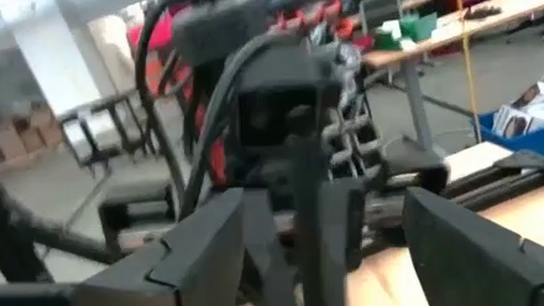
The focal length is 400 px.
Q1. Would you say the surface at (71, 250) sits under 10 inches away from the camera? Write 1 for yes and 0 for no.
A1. 0

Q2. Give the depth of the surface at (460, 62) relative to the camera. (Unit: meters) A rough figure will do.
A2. 4.09

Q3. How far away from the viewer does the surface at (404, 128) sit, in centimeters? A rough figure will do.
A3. 302

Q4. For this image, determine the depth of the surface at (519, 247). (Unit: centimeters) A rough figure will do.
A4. 7

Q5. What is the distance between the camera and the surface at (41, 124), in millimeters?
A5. 4864

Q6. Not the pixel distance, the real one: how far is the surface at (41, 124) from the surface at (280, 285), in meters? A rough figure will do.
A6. 5.47

